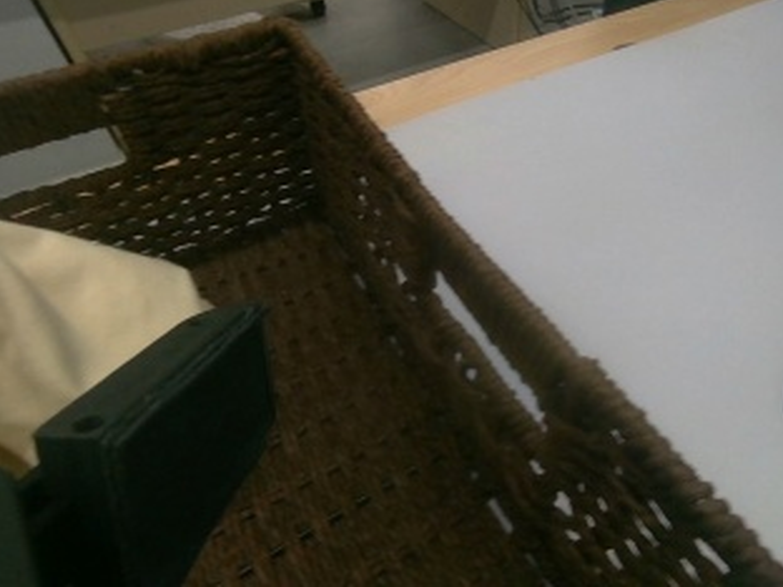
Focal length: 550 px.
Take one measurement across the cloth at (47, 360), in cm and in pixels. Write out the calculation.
True span: about 8.0 cm
Opposite edges: (22, 461), (78, 239)
Span in pixels = sqrt((78 - 22)^2 + (461 - 239)^2) = 229 px
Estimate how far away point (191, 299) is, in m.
0.229
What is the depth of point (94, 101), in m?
0.236
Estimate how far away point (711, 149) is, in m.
0.402
